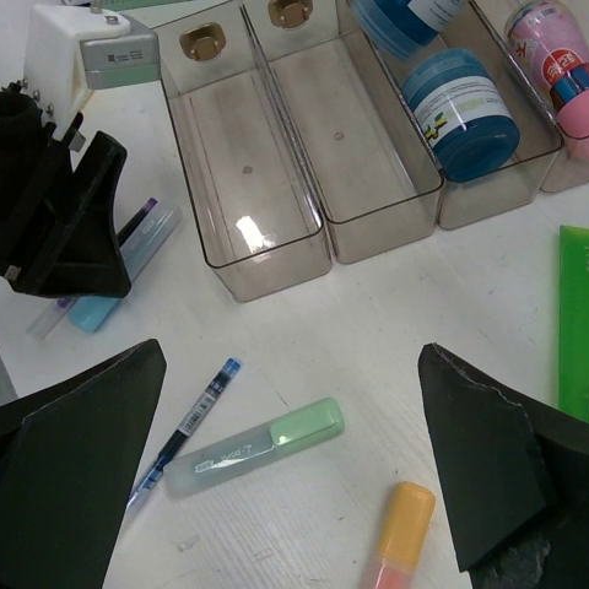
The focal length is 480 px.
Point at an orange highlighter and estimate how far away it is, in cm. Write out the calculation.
Pixel: (396, 534)
Edge pixels: (380, 533), (423, 547)
Span in the image = sqrt((423 - 380)^2 + (547 - 533)^2) = 45 px
Actual span ≈ 2.4 cm
Distance = focal length * actual span / span in the image = 480 * 2.4 / 45 = 25.6 cm
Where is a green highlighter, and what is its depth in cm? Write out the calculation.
Pixel: (255, 446)
Edge pixels: (166, 483), (341, 412)
Span in the image = sqrt((341 - 166)^2 + (483 - 412)^2) = 189 px
Actual span ≈ 12.0 cm
Distance = focal length * actual span / span in the image = 480 * 12.0 / 189 = 30.5 cm
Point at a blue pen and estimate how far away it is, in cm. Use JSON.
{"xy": [188, 423], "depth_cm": 31.6}
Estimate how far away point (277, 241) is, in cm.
36.7
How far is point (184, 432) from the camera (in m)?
0.316
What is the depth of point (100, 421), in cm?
10.8
